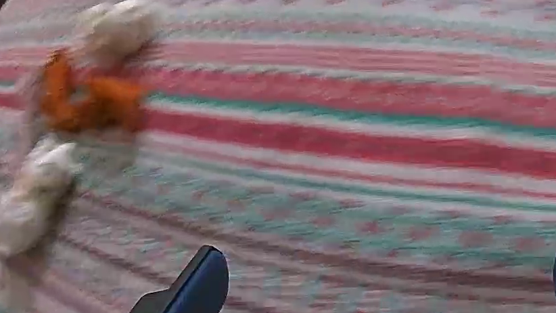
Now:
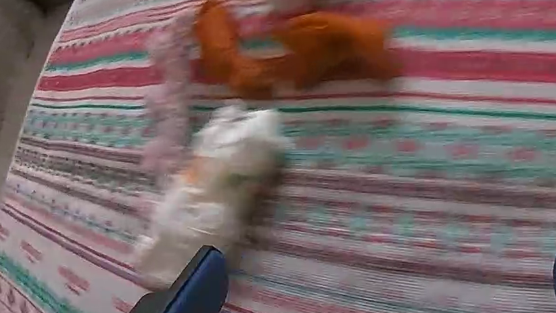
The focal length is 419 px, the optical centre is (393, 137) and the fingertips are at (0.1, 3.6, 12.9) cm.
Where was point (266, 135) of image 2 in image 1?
[64, 162]
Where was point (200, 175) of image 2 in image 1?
[25, 183]
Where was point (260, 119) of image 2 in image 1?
[62, 149]
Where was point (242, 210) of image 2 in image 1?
[46, 212]
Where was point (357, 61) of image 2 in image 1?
[115, 117]
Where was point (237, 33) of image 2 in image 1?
[69, 81]
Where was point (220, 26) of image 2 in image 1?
[61, 74]
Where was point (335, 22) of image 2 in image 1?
[107, 85]
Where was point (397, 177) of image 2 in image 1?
[126, 202]
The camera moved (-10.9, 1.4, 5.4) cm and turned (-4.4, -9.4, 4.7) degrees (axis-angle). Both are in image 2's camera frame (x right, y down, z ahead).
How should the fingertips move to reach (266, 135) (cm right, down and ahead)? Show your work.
Match in image 1: (64, 162)
Lens distortion: too large to triangulate
Depth ≈ 16.4 cm
Right of the camera = (x - centre x) * depth / focal length = (266 - 393) * 16.4 / 419 = -5.0 cm
Down from the camera = (y - centre y) * depth / focal length = (135 - 137) * 16.4 / 419 = -0.1 cm
Offset = (right, down, depth) - fingertips = (-5.0, -0.1, 16.4) - (0.1, 3.6, 12.9) = (-5.1, -3.7, 3.5) cm
Between the fingers? no
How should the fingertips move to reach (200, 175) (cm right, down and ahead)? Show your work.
Match in image 1: (25, 183)
Lens distortion: too large to triangulate
Depth ≈ 15.7 cm
Right of the camera ≈ -7.8 cm
Down from the camera ≈ 1.5 cm
Offset = (right, down, depth) - fingertips = (-7.8, 1.5, 15.7) - (0.1, 3.6, 12.9) = (-7.9, -2.1, 2.8) cm
Between the fingers? no
